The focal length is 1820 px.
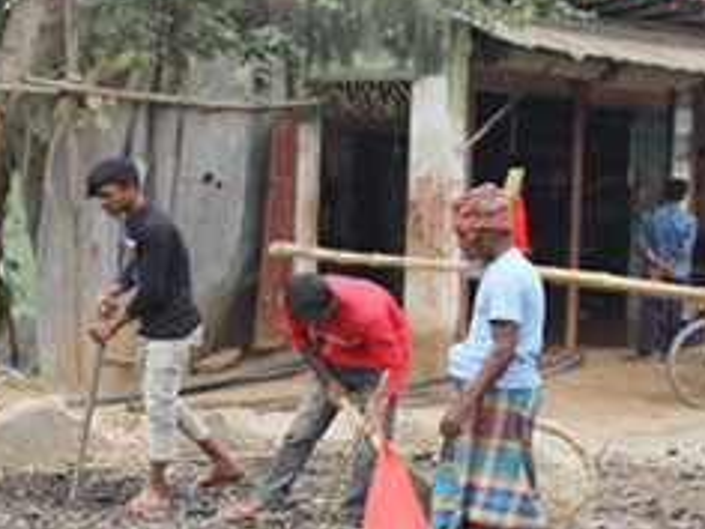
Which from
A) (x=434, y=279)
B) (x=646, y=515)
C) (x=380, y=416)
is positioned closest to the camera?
(x=380, y=416)

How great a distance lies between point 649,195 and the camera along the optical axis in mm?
17713

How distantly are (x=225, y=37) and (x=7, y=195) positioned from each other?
7.57 feet

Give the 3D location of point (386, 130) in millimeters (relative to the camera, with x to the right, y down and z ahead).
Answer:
(338, -1349, 18532)

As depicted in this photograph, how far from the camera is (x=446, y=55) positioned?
1489 cm

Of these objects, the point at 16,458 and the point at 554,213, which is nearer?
the point at 16,458

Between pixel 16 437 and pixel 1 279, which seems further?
pixel 1 279

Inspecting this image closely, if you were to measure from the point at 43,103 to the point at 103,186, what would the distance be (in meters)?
7.07

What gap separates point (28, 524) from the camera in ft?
27.0

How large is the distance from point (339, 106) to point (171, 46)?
1566 mm

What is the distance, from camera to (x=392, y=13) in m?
15.2

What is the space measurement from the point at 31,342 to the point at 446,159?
384cm

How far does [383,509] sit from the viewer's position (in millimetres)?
5069

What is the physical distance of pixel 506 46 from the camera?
14957 millimetres

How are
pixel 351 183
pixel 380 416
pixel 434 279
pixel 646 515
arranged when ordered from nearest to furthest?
pixel 380 416 → pixel 646 515 → pixel 434 279 → pixel 351 183

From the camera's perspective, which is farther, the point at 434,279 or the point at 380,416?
the point at 434,279

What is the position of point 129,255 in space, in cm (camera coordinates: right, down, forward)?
(-110, -5, 896)

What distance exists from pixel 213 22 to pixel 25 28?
5.23 ft

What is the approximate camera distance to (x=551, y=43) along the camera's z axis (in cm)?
1479

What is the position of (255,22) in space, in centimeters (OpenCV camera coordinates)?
(-85, -209, 1589)

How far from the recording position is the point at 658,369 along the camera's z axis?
1627 cm

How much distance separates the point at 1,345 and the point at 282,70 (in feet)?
11.1

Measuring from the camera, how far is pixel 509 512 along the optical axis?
6.88 meters
